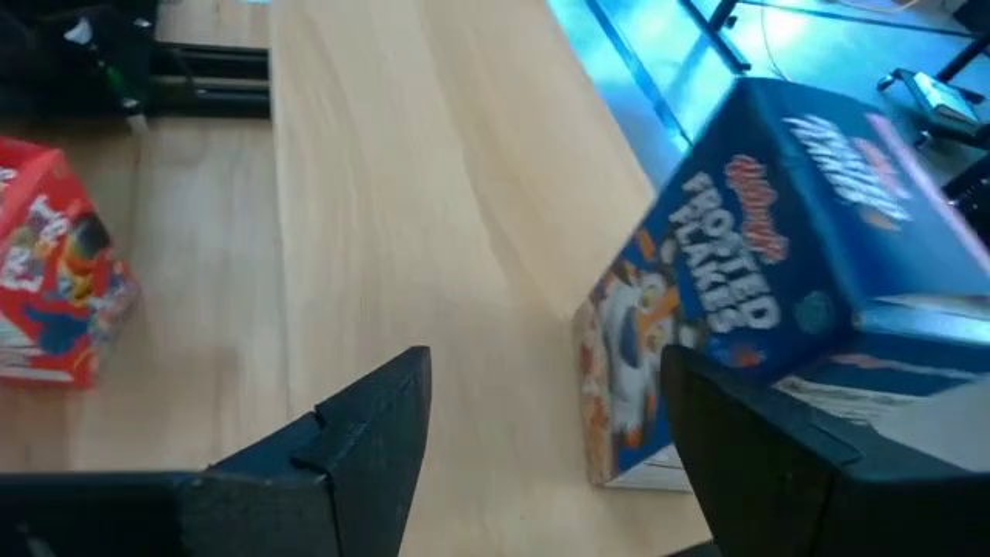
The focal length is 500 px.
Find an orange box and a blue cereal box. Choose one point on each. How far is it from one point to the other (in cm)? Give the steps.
Orange box: at (67, 283), depth ≈ 25.0 cm
Blue cereal box: at (798, 265), depth ≈ 9.8 cm
Offset across the image ≈ 27.8 cm
Depth offset = 25.0 - 9.8 = 15.2 cm
Distance = √(offset across the image² + depth offset²) = √(27.8² + 15.2²) = 31.7 cm
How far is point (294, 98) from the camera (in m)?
0.25
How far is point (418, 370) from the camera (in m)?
0.09
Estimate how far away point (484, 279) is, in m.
0.22
